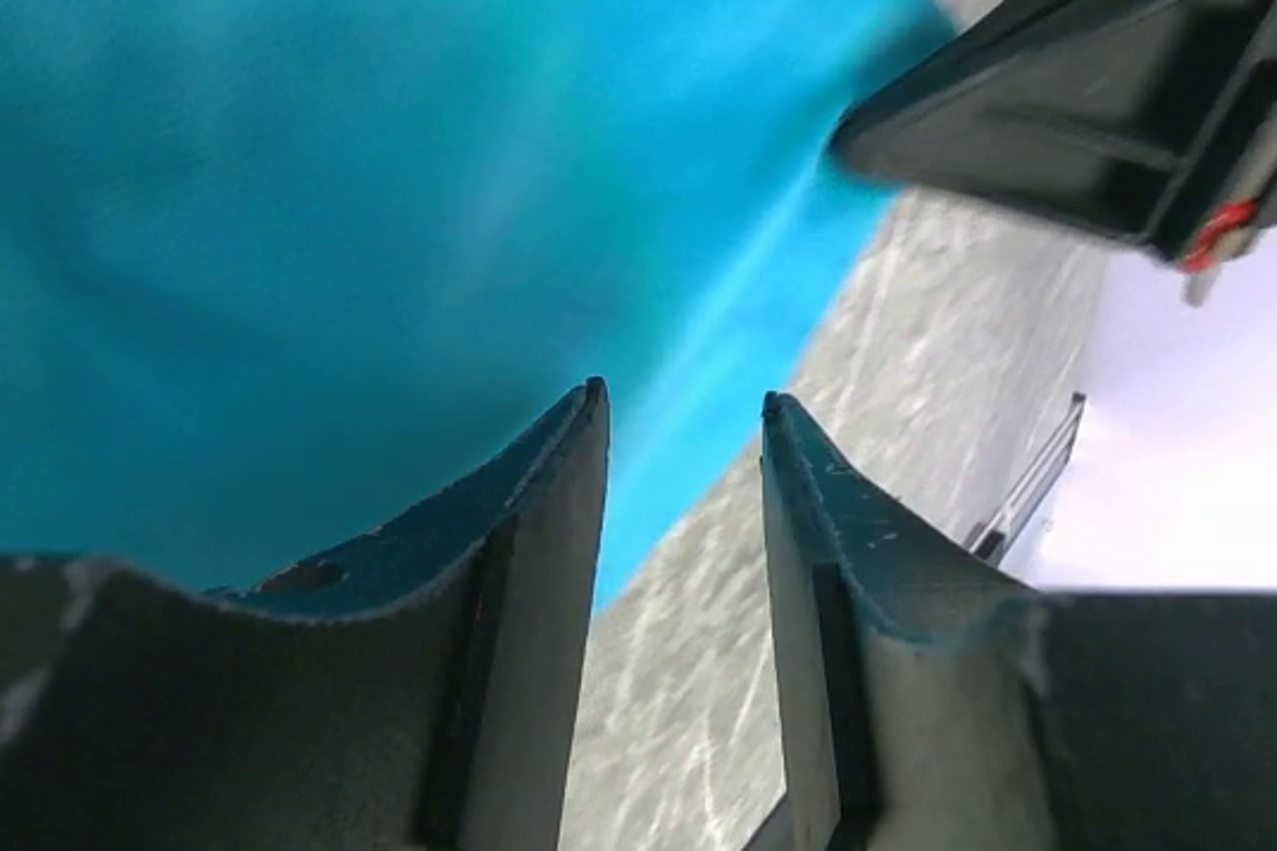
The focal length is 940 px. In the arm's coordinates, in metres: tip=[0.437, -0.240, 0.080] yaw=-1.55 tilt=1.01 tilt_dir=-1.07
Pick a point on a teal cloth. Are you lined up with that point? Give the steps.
Teal cloth: at (415, 60)
Where the gripper would land, going straight down: (489, 326)
Error right in the image ≈ -0.008 m
Error up in the image ≈ 0.050 m
Image right, in the arm's axes = (cos(yaw), sin(yaw)) = (cos(-1.55), sin(-1.55)) = (0.021, -1.000)
Image up, in the arm's axes = (-sin(yaw), cos(yaw)) = (1.000, 0.021)
Move = error right * image right + error up * image up = -0.008 * (0.021, -1.000) + 0.050 * (1.000, 0.021) = (0.050, 0.009) m
Goal = tip + move = (0.437, -0.240) + (0.050, 0.009) = (0.487, -0.231) m
Length of the move = sqrt(0.050^2 + 0.009^2) = 0.051 m
Lined up (within 0.02 m)? 0.051 >= 0.02, so no
